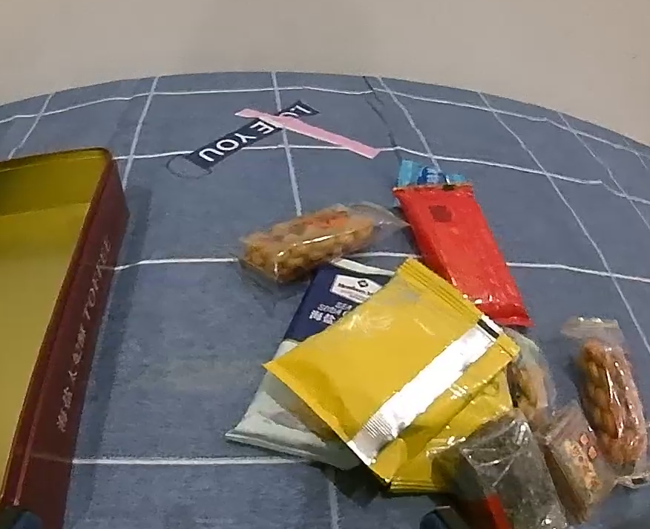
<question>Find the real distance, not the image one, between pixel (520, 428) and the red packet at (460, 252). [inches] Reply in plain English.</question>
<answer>Just about 4.9 inches.</answer>
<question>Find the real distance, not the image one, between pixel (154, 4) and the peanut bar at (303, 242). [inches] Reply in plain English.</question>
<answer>Just about 13.8 inches.</answer>
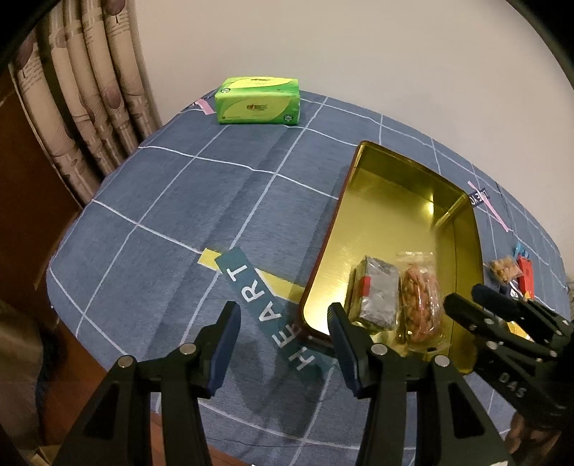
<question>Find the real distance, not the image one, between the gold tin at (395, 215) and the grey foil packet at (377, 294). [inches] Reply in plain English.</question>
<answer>Just about 4.9 inches.</answer>
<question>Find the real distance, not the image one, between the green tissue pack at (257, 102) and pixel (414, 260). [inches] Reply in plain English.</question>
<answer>Just about 12.1 inches.</answer>
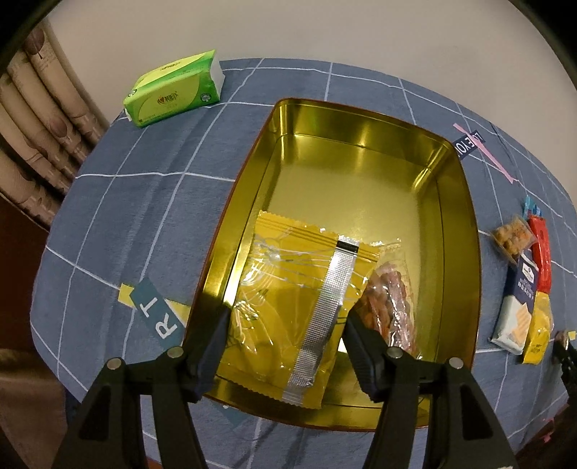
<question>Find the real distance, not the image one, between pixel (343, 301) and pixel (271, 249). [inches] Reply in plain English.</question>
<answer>Just about 1.9 inches.</answer>
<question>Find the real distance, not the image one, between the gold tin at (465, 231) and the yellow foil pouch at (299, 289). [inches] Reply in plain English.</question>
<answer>Just about 5.5 inches.</answer>
